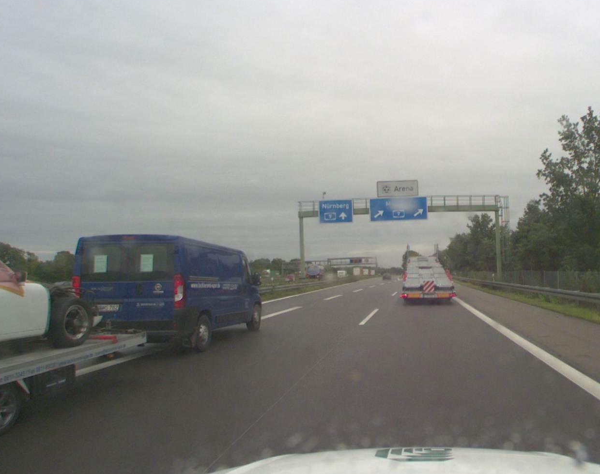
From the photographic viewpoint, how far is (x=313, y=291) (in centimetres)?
3873

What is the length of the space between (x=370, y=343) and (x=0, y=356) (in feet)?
20.6

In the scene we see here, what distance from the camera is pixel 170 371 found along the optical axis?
307 inches

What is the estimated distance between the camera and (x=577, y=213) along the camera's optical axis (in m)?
25.0

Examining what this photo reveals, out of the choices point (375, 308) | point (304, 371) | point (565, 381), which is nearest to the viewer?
point (565, 381)

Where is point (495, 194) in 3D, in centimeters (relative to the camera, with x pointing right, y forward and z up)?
(1856, 4203, 410)

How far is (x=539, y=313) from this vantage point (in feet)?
49.1

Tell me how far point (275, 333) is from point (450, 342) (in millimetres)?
4693

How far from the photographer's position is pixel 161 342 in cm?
822

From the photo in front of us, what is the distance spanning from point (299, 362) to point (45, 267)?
4.05m

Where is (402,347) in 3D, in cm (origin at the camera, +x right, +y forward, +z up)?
(207, 905, -218)

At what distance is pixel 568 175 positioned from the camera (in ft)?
87.6

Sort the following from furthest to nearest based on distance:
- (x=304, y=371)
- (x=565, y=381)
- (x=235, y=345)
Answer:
(x=235, y=345) > (x=304, y=371) > (x=565, y=381)

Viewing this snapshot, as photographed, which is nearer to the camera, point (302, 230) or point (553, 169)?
point (553, 169)

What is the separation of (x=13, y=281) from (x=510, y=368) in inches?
296

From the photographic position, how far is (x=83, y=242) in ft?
26.2

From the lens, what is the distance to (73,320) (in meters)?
7.88

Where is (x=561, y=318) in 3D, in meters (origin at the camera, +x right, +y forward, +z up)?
(8.06, 13.00, -2.45)

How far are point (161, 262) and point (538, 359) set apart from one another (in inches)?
256

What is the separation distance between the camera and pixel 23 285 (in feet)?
26.4

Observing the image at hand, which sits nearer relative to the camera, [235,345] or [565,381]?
[565,381]

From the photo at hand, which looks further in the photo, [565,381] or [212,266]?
[212,266]

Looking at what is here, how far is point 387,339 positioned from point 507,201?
36976mm
